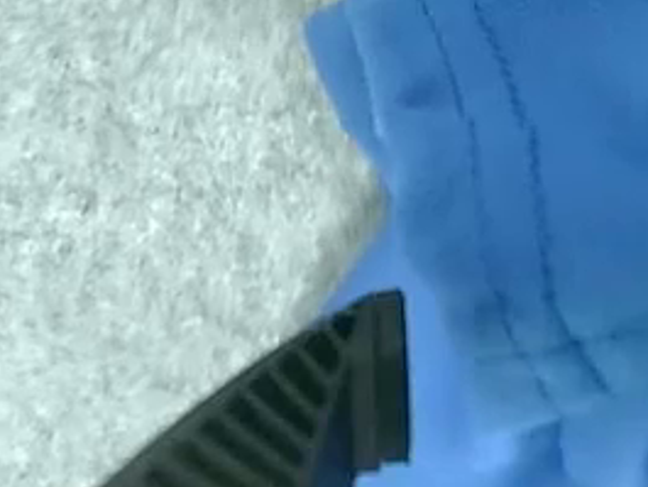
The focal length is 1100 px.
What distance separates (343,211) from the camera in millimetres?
208

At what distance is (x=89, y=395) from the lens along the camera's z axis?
26.1 centimetres

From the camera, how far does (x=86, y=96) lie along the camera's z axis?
0.233m

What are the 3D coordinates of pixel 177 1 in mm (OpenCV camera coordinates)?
(-28, -46, 213)

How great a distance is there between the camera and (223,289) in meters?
0.230

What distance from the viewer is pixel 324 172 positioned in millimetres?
207

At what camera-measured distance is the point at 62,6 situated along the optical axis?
9.01 inches

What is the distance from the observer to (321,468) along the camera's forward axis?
109mm

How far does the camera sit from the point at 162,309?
240 millimetres

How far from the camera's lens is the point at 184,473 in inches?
4.09

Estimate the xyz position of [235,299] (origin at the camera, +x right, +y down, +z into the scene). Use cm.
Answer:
(-1.7, 1.1, 22.9)

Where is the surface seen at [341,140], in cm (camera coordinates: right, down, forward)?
(0.3, -1.9, 20.3)
